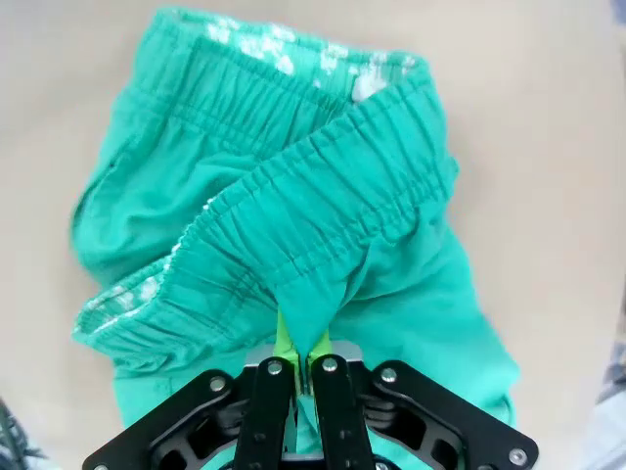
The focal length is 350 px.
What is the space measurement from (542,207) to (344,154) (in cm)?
14.3

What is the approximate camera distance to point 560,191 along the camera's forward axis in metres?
0.182

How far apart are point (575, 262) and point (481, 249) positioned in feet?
0.273

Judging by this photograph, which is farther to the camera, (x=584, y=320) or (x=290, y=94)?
(x=584, y=320)

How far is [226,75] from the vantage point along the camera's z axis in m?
0.135

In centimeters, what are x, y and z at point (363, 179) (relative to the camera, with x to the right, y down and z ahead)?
(1.8, -2.3, 12.6)

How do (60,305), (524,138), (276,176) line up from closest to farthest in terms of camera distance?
1. (276,176)
2. (524,138)
3. (60,305)

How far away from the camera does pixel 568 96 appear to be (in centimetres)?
16.1

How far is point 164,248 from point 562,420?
37.0 cm

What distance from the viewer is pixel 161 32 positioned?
125 mm

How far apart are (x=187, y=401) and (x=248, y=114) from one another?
111mm

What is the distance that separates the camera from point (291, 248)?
0.131 m

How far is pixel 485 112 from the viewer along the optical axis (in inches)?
6.54

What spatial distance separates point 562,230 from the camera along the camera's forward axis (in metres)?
0.190

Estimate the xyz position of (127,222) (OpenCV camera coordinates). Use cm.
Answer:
(-8.5, -1.0, 15.0)

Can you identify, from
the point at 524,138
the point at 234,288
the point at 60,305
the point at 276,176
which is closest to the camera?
the point at 276,176

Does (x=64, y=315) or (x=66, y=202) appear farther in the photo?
(x=64, y=315)

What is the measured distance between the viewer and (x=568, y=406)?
0.250 metres

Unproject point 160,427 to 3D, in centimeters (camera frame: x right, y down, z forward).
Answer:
(-4.0, 4.8, 7.9)

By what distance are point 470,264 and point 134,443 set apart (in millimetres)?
189

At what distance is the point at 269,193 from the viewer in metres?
0.126

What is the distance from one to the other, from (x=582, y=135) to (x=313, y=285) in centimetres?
19.0

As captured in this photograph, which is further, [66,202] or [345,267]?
[66,202]
